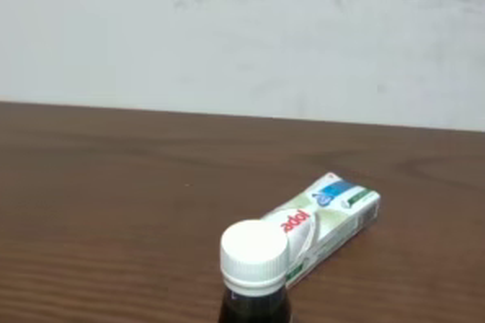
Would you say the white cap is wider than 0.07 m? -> No.
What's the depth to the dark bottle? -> The dark bottle lies at roughly 0.234 m from the camera.
